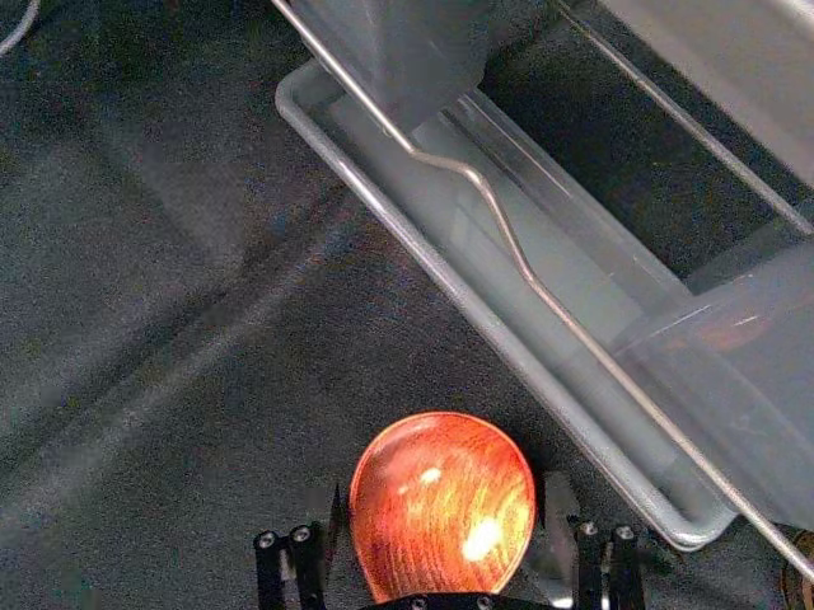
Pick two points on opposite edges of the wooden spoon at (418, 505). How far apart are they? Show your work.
Physical span ≈ 6.3 cm
Endpoints: (350, 511), (535, 497)
Apparent span = √((535 - 350)² + (511 - 497)²) = 186 px
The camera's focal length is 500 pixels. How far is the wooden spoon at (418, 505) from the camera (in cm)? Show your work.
Depth = focal length · physical span / apparent span = 500 · 6.3 / 186 = 16.9 cm
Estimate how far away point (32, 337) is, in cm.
20.7
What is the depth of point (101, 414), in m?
0.20
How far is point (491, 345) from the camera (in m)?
0.19
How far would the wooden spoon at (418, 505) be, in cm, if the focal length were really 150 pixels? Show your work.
Depth = focal length · physical span / apparent span = 150 · 6.3 / 186 = 5.1 cm
